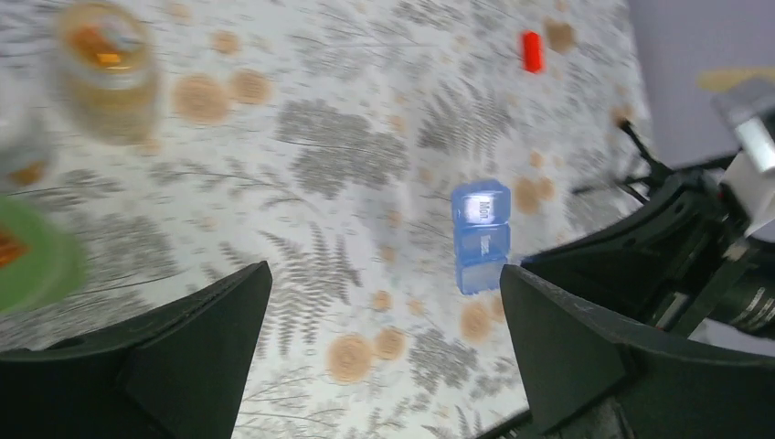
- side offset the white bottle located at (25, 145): 17.9 centimeters left.
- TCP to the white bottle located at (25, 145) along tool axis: 7.2 centimeters.
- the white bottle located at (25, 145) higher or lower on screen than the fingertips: Higher.
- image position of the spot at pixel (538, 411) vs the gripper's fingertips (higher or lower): Lower.
